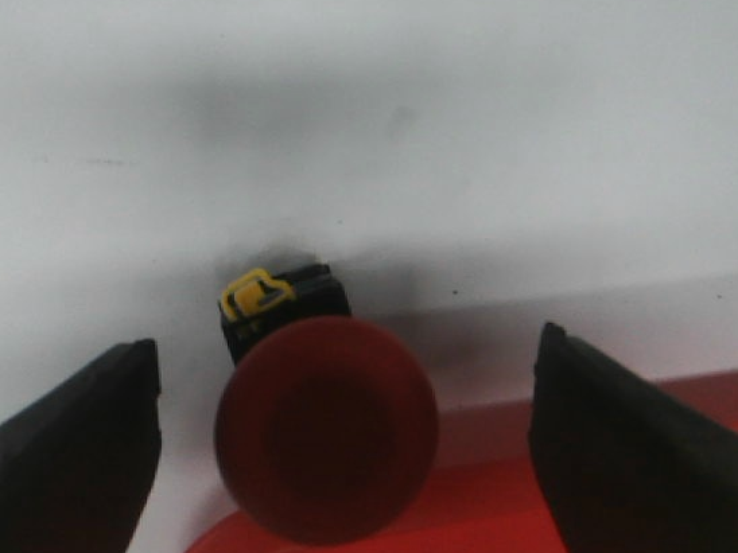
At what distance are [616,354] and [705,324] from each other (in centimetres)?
3.1

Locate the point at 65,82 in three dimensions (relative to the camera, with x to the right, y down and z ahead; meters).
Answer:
(-0.080, -0.051, 0.168)

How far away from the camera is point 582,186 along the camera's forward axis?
20.4 cm

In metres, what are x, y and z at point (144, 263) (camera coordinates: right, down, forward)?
(-0.061, -0.004, 0.179)

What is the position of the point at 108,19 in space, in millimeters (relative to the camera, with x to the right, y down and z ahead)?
(-69, -68, 169)

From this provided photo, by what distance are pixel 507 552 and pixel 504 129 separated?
12.8 cm

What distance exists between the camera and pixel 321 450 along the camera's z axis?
0.407 ft

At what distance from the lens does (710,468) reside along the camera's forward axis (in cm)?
7.5

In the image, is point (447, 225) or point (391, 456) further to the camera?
point (447, 225)

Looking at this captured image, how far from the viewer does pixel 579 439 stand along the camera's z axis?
4.08 inches

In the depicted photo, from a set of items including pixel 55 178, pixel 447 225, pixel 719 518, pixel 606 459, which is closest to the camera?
pixel 719 518

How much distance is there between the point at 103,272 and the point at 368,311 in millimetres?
74

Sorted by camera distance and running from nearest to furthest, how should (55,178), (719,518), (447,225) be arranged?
(719,518), (55,178), (447,225)

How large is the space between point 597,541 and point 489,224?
0.113 m

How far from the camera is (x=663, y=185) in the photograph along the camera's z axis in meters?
0.210

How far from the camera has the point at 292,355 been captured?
0.122 m

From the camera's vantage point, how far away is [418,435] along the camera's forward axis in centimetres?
12.8

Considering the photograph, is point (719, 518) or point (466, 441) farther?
point (466, 441)

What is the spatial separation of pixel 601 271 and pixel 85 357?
152mm

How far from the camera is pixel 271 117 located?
18.1cm

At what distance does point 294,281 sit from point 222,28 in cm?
7.2

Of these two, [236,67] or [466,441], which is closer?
[236,67]

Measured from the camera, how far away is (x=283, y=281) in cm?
16.7
